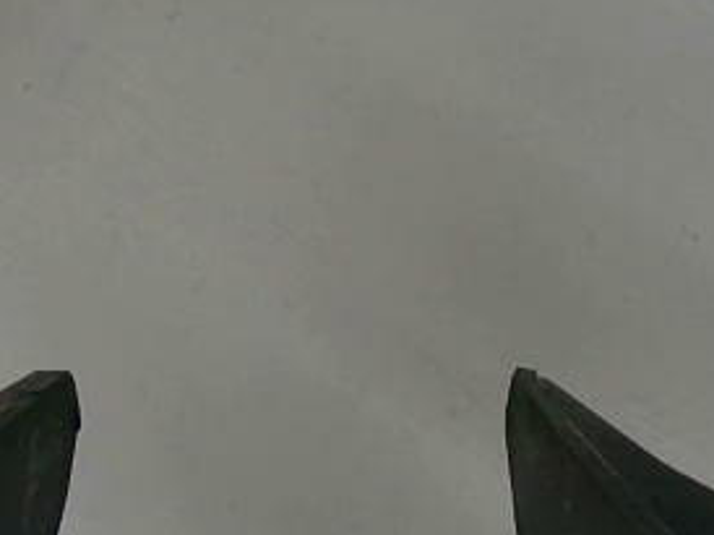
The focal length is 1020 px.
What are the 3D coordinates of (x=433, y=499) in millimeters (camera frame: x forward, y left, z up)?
(375, -28, -85)

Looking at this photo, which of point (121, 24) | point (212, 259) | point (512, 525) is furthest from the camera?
point (121, 24)

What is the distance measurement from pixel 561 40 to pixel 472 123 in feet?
0.164

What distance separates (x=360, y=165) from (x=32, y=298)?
150mm

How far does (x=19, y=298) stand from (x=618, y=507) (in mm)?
375

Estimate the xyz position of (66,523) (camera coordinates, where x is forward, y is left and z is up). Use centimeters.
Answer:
(39.9, 11.5, -10.1)

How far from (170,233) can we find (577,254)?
166 mm

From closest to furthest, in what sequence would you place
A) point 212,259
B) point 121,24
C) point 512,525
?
1. point 512,525
2. point 212,259
3. point 121,24

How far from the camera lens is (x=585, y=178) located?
1.312 feet

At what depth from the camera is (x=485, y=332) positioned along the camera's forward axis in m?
0.389

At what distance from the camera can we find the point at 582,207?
15.60 inches

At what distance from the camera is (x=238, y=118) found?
43.6 centimetres

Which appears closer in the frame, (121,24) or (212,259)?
(212,259)

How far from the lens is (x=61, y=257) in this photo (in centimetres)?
43.3

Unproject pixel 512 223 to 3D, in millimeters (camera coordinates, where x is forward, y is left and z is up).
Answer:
(400, -60, 17)

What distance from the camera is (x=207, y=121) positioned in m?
0.439

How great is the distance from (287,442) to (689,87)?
20.8 centimetres

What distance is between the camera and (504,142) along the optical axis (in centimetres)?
41.0

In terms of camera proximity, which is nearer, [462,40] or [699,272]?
[699,272]

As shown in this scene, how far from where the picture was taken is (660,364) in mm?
374

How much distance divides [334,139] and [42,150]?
133 mm

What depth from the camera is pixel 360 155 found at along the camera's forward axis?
0.420 metres
